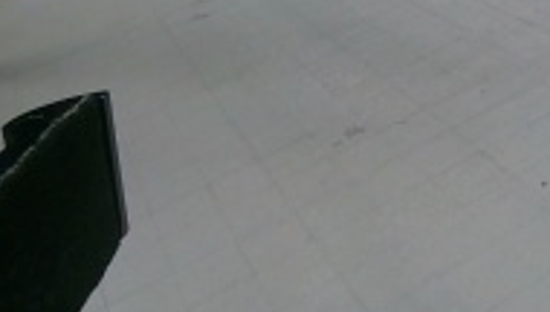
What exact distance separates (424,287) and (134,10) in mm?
336

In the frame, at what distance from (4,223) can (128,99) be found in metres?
0.28

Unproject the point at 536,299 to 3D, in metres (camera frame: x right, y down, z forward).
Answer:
(0.075, 0.041, 0.178)

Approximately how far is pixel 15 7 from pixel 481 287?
48.3cm

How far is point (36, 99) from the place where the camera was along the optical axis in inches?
14.89

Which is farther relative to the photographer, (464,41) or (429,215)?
(464,41)

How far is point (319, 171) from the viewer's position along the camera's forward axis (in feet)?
0.83

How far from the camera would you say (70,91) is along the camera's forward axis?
0.38 meters

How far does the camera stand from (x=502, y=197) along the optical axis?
0.21m

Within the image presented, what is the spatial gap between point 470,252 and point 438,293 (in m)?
0.02

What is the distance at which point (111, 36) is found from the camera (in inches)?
16.88

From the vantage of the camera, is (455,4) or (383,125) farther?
(455,4)

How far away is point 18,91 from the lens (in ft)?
1.29

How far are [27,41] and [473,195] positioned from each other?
362 mm

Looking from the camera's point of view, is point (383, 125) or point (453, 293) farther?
point (383, 125)

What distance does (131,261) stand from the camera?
0.24 m

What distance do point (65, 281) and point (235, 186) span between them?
0.18 meters

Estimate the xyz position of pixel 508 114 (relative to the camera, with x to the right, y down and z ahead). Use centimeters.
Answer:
(9.5, -1.7, 24.6)

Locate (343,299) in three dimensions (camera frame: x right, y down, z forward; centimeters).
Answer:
(2.2, 4.4, 19.9)

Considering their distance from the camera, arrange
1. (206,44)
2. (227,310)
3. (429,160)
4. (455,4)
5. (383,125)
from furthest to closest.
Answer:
(206,44)
(455,4)
(383,125)
(429,160)
(227,310)

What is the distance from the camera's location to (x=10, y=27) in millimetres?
500

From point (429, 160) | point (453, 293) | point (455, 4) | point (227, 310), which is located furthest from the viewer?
point (455, 4)

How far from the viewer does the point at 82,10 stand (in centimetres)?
49.0
